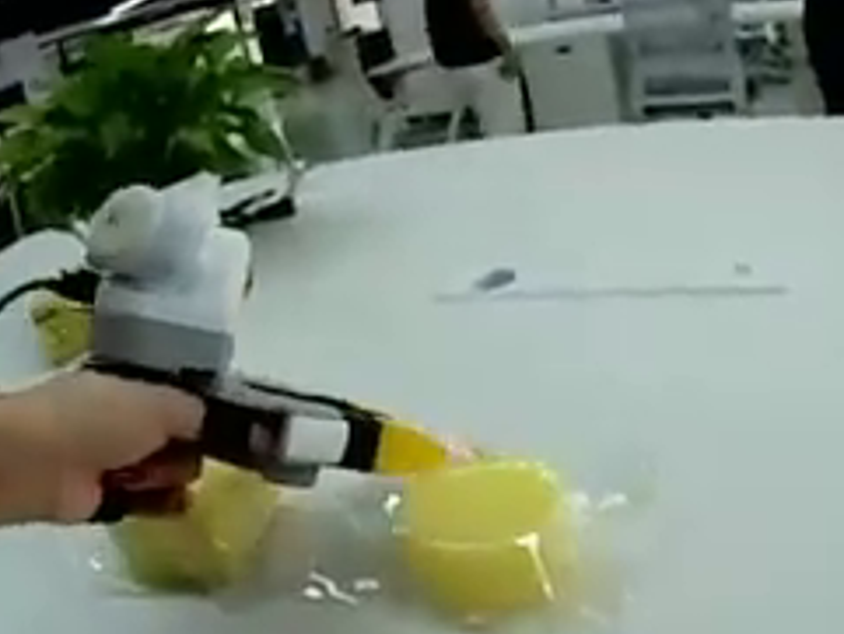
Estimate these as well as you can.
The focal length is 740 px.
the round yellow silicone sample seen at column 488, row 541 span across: 0.07 meters
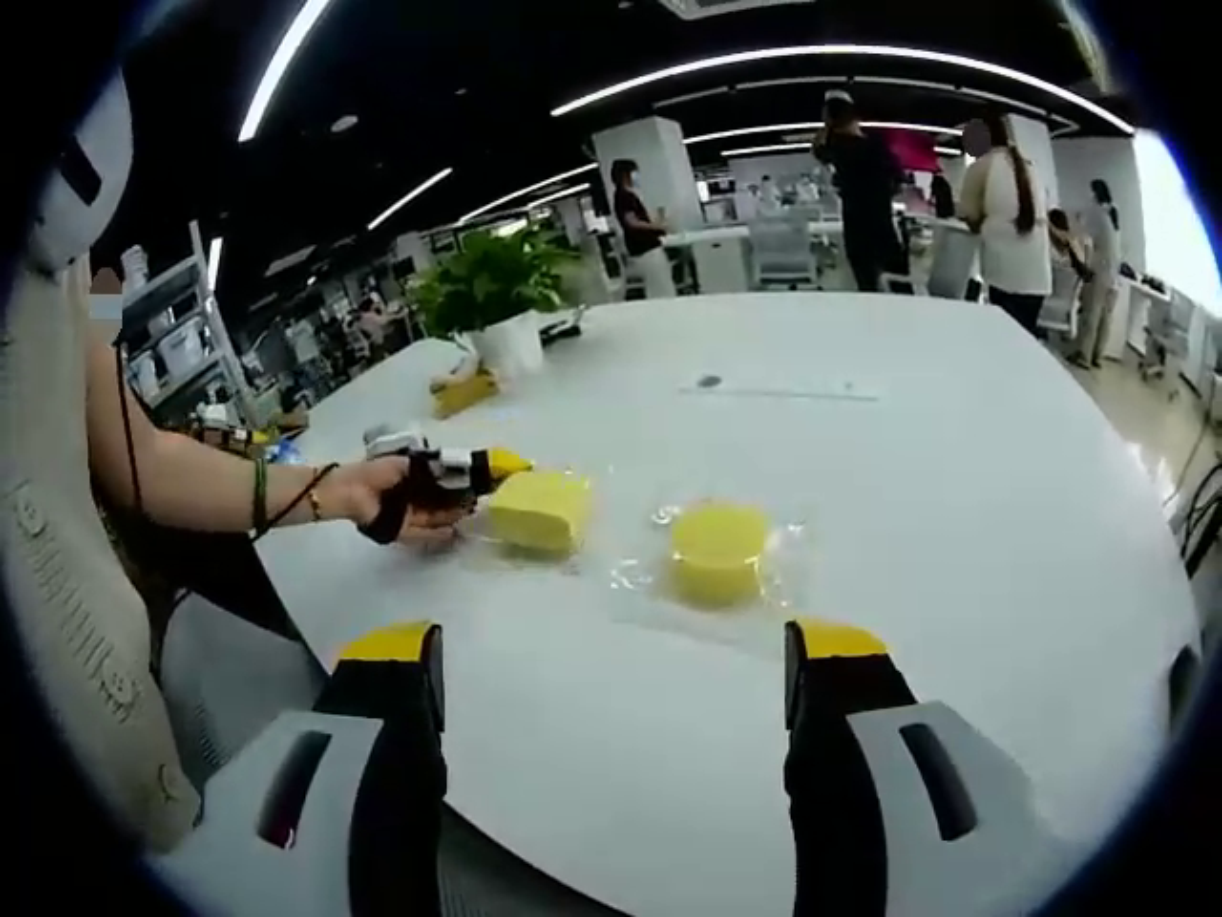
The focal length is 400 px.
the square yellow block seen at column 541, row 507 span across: 0.09 meters
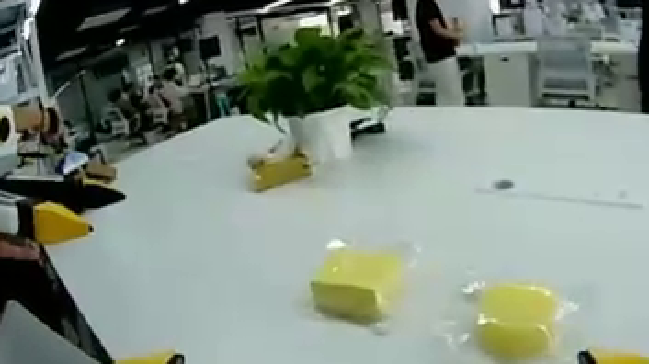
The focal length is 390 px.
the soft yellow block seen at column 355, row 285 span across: 0.10 meters
